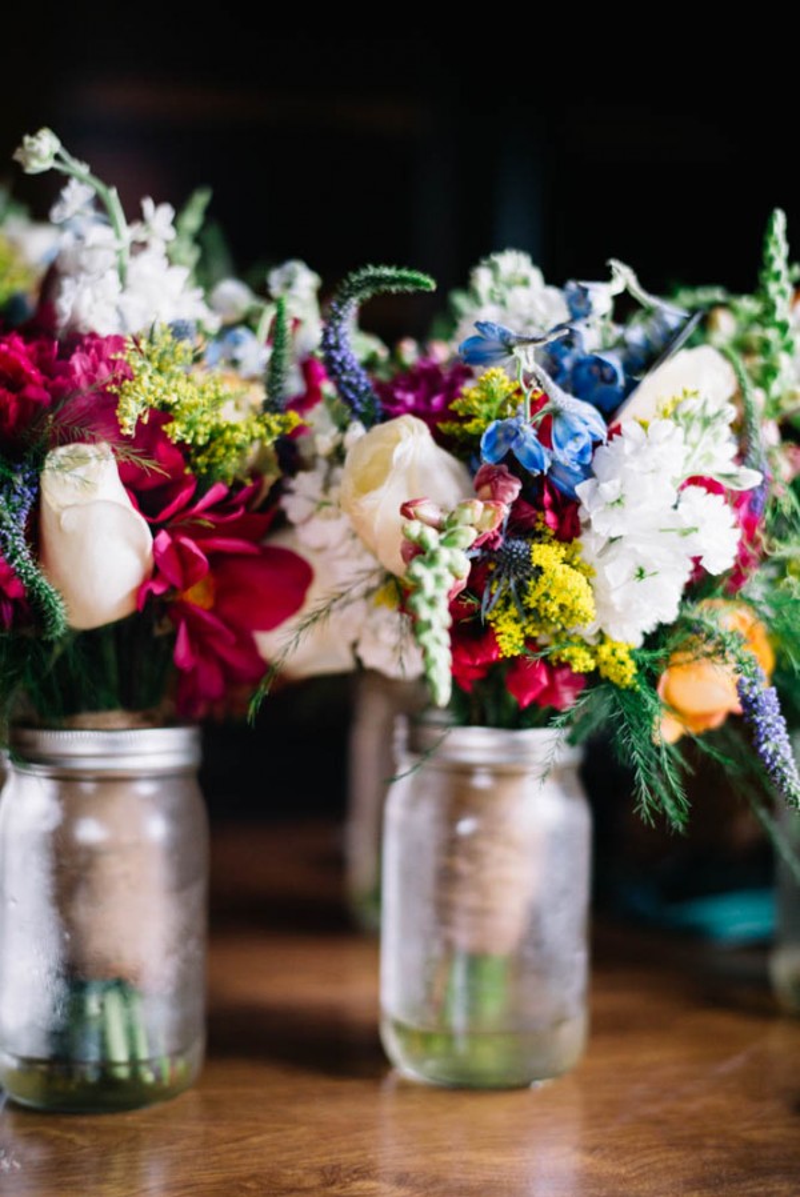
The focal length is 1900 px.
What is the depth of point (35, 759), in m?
0.866
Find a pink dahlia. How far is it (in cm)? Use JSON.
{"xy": [222, 592], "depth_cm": 87.9}
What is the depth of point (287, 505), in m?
0.890
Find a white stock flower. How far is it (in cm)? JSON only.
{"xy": [648, 529], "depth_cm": 81.0}
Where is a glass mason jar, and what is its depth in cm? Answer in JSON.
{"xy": [486, 907], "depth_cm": 90.5}
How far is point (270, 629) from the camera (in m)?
0.888
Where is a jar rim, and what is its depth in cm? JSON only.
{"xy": [107, 748], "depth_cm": 86.2}
